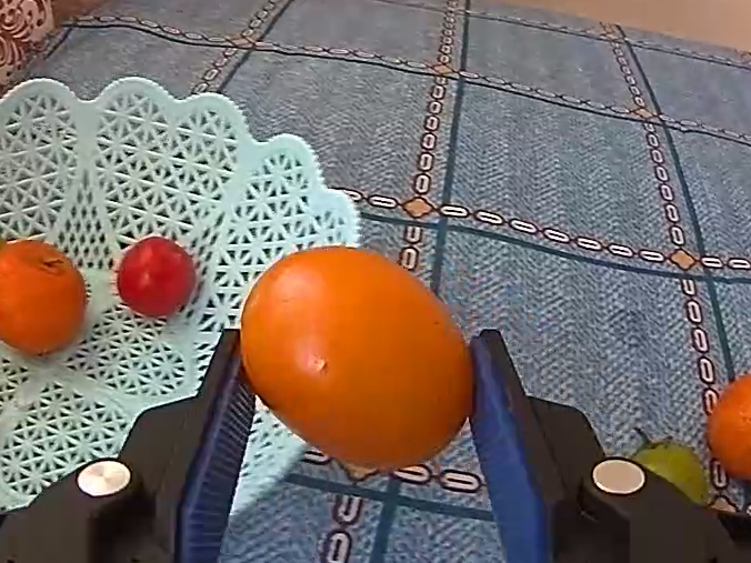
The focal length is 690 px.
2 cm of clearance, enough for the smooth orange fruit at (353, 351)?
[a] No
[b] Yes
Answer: a
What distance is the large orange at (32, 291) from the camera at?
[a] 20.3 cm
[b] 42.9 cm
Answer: a
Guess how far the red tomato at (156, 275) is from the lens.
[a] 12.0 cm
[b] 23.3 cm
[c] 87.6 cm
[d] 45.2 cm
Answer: b
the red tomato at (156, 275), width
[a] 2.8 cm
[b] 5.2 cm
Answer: a
